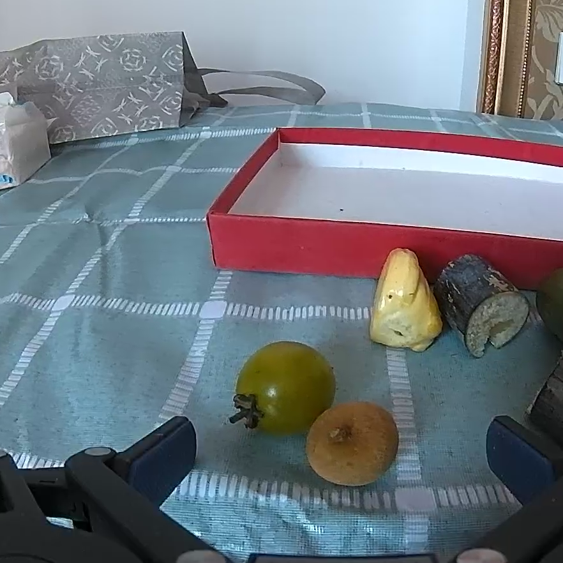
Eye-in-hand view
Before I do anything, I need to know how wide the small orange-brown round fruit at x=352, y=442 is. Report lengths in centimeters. Probably around 2.9 cm.
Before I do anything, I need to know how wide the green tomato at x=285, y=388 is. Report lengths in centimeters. Probably around 3.3 cm.
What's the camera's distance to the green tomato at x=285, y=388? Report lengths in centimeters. 15.5 cm, roughly.
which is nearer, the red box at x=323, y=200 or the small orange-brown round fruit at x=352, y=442 The small orange-brown round fruit, I think.
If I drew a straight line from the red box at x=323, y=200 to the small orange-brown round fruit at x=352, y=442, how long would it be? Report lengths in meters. My estimate is 0.228 m.
